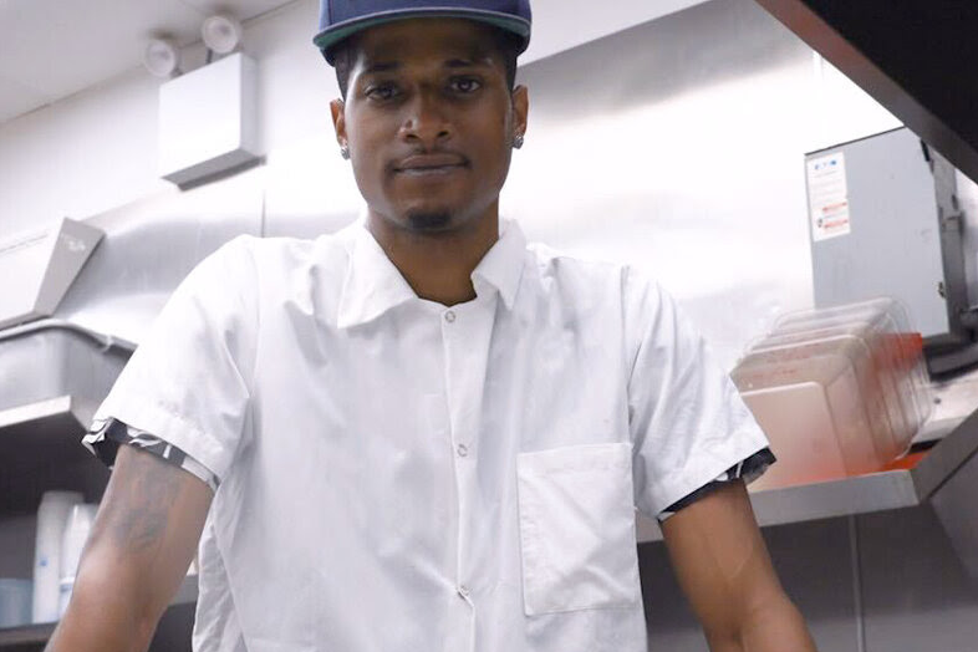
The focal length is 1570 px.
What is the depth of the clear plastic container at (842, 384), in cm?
228.5
